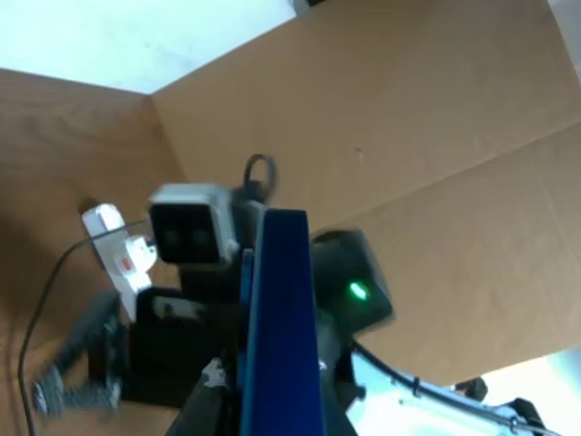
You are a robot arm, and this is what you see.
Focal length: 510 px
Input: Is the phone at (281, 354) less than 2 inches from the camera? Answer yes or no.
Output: no
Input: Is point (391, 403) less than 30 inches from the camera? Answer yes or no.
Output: yes
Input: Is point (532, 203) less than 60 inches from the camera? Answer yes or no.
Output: yes
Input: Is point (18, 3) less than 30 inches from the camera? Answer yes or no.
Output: yes
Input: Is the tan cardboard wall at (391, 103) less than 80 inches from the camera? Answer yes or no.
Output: yes
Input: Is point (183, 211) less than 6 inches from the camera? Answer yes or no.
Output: no
